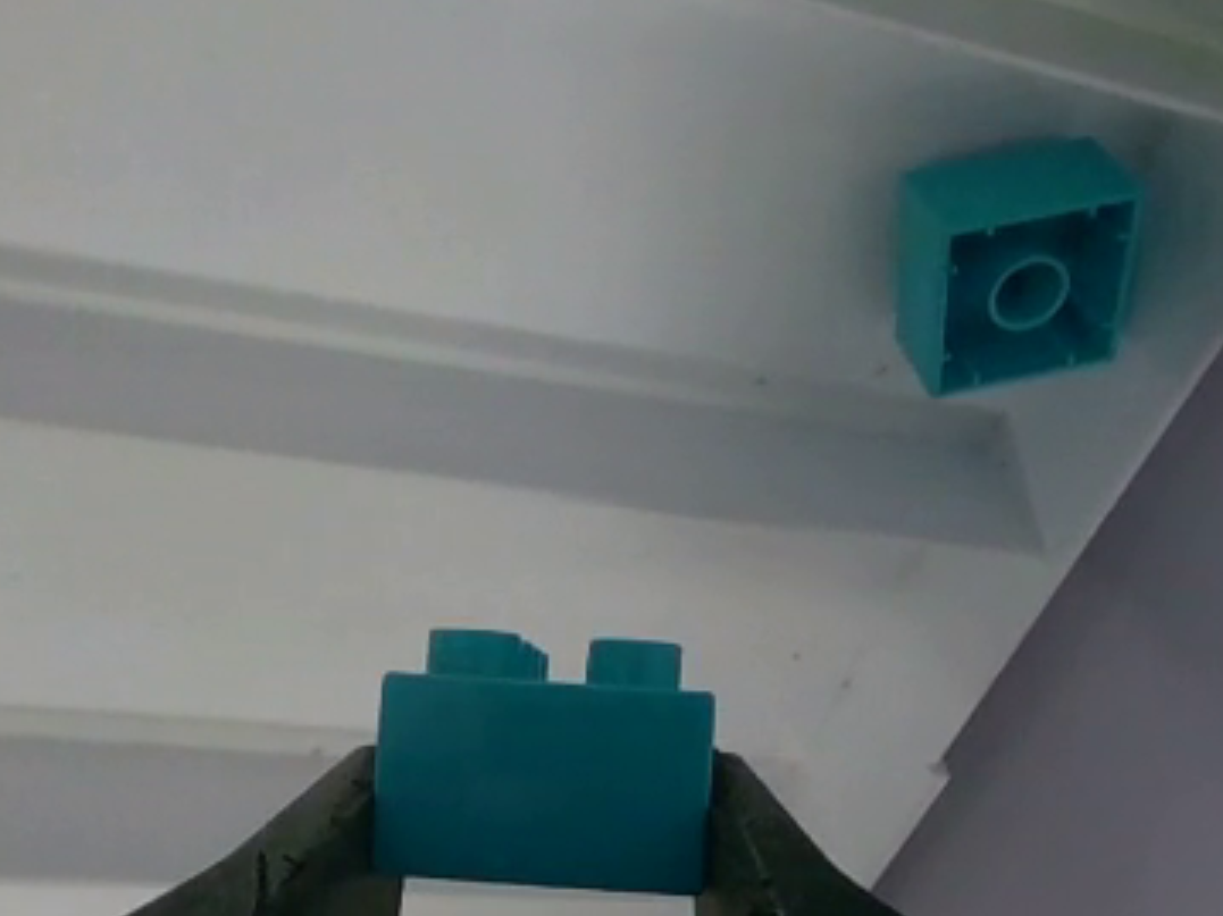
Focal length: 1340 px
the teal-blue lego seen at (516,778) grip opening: 2 centimetres.
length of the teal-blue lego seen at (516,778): 3 centimetres.
